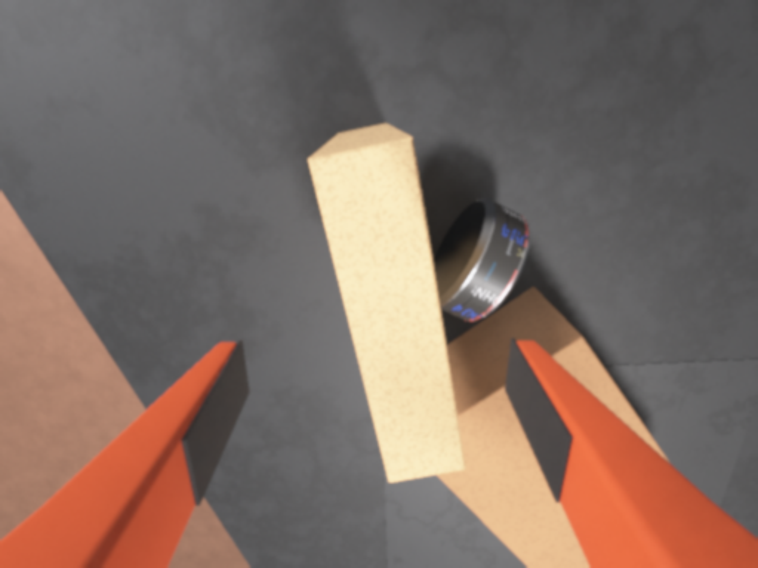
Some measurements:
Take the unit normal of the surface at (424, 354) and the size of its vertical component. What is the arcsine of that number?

90 deg

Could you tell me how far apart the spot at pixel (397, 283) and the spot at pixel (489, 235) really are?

13 cm

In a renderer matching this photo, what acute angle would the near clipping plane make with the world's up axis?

68 deg

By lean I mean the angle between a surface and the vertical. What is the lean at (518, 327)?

0 deg

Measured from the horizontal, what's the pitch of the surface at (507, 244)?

35 deg

